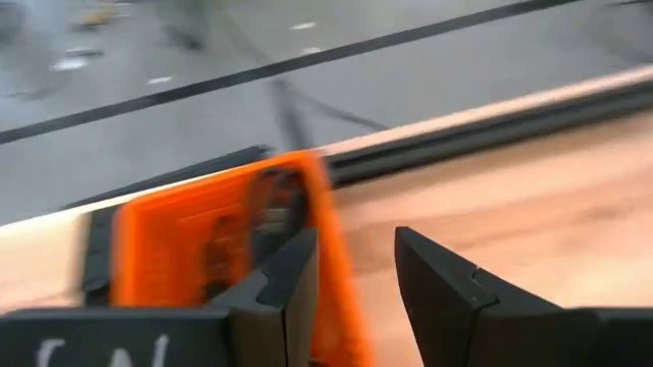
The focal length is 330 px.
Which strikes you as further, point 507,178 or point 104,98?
point 104,98

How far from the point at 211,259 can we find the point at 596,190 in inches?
10.48

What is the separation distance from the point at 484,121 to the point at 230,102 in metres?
1.375

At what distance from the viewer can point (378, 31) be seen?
5.021 feet

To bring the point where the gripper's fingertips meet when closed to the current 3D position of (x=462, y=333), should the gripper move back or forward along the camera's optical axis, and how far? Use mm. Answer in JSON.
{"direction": "back", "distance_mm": 45}

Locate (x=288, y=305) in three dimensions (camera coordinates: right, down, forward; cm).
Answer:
(-0.8, 2.2, 6.1)

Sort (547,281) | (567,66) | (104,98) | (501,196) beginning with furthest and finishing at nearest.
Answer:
(104,98)
(567,66)
(501,196)
(547,281)

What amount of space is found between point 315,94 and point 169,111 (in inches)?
26.30

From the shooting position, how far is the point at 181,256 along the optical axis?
0.210 metres

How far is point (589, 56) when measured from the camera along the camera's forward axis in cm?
132.0

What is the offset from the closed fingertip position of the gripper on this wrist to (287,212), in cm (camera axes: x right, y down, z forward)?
(-3.2, -0.5, 6.5)

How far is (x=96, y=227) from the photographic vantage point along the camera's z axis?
9.29 inches

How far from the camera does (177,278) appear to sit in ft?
0.654

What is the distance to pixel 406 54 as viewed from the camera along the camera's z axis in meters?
1.443

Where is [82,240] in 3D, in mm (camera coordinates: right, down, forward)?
(-176, 38, 233)

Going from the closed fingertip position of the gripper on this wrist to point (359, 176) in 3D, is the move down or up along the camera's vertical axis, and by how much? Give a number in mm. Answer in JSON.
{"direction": "up", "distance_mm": 26}

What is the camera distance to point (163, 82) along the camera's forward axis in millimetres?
1568

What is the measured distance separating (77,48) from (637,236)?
234.0 cm

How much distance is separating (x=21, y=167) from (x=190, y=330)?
1.981m

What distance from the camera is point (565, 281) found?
20.5 cm

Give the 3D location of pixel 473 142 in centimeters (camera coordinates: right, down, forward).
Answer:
(10.6, -3.2, 24.0)

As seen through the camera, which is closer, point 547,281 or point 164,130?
point 547,281

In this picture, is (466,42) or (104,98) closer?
(466,42)

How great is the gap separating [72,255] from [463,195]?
0.299 m

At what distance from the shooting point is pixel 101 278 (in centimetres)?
21.8

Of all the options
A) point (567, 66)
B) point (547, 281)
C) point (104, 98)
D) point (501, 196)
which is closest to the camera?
point (547, 281)

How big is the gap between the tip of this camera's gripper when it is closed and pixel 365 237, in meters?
0.126
